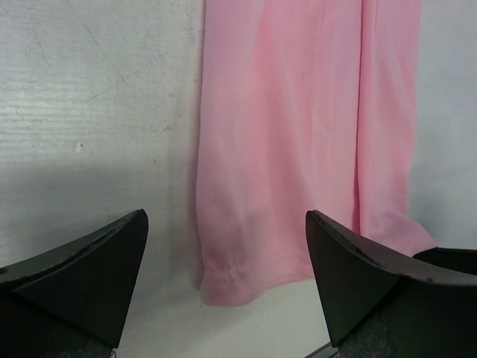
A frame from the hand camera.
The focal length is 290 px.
Question: Are my finger tips less than 10 in off from the pink cloth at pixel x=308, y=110?
Answer: Yes

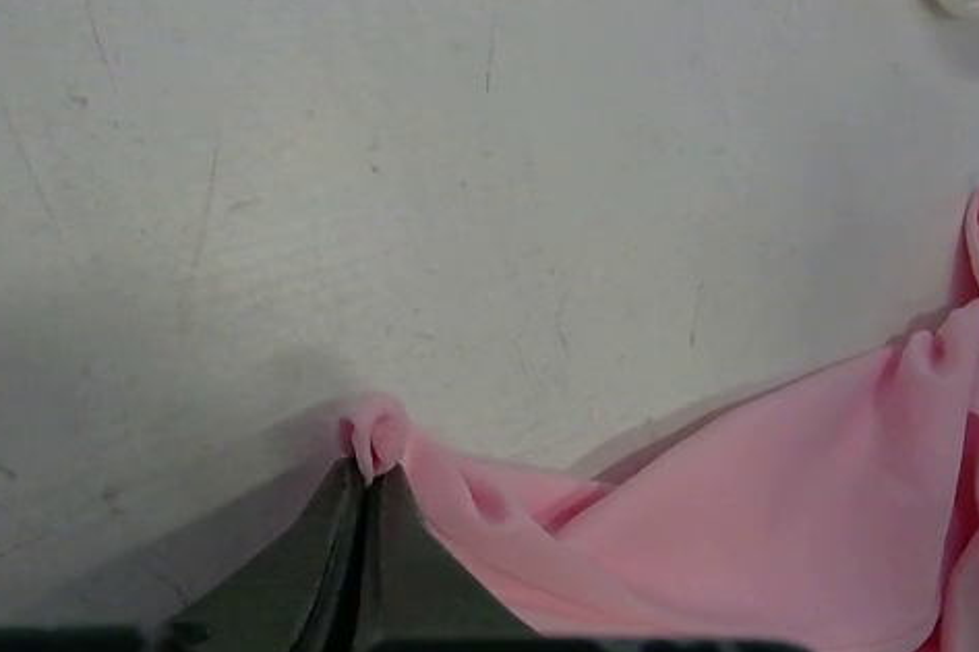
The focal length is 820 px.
Question: Are my finger tips less than 20 in off from the pink cloth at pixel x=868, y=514?
Answer: Yes

